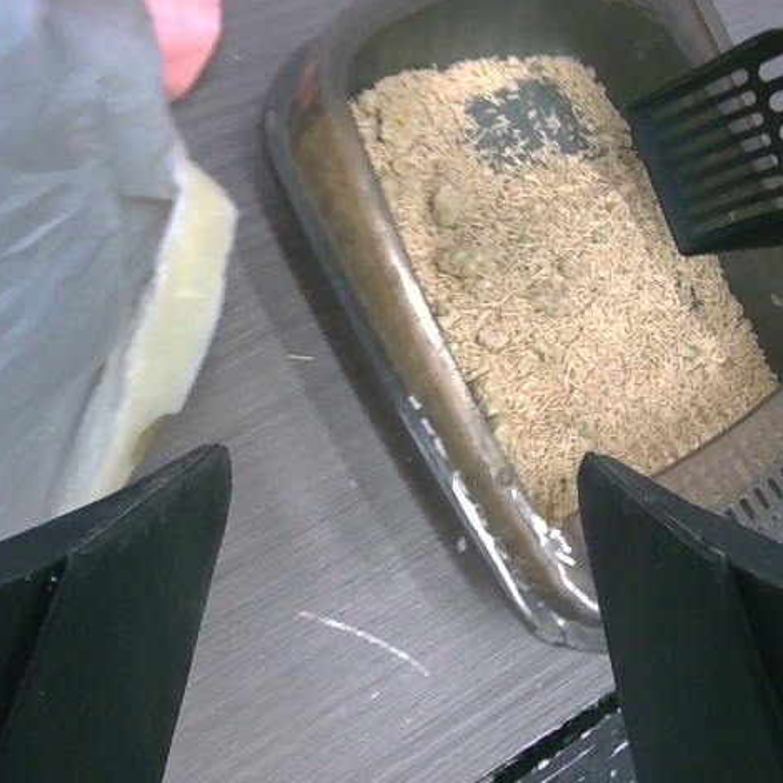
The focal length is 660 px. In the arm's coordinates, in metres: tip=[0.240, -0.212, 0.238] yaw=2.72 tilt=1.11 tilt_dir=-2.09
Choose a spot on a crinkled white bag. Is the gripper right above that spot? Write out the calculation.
Crinkled white bag: at (54, 237)
Going straight down, the gripper lands at: (326, 500)
Offset right in the image: about -0.076 m
Offset up in the image: about 0.045 m
Image right, in the arm's axes = (cos(yaw), sin(yaw)) = (cos(2.72), sin(2.72)) = (-0.912, 0.409)
Image up, in the arm's axes = (-sin(yaw), cos(yaw)) = (-0.409, -0.912)
Move = offset right * image right + offset up * image up = -0.076 * (-0.912, 0.409) + 0.045 * (-0.409, -0.912) = (0.051, -0.072) m
Goal = tip + move = (0.240, -0.212) + (0.051, -0.072) = (0.291, -0.284) m
Length of the move = sqrt(0.051^2 + (-0.072)^2) = 0.088 m
Lined up (within 0.02 m)? 0.088 >= 0.02, so no
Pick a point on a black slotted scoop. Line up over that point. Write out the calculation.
Black slotted scoop: at (753, 150)
Going straight down, the gripper lands at: (326, 500)
Offset right in the image: about 0.195 m
Offset up in the image: about 0.168 m
Image right, in the arm's axes = (cos(yaw), sin(yaw)) = (cos(2.72), sin(2.72)) = (-0.912, 0.409)
Image up, in the arm's axes = (-sin(yaw), cos(yaw)) = (-0.409, -0.912)
Move = offset right * image right + offset up * image up = 0.195 * (-0.912, 0.409) + 0.168 * (-0.409, -0.912) = (-0.247, -0.073) m
Goal = tip + move = (0.240, -0.212) + (-0.247, -0.073) = (-0.007, -0.285) m
Length of the move = sqrt((-0.247)^2 + (-0.073)^2) = 0.258 m
Lined up before moving (within 0.02 m)? 0.258 >= 0.02, so no
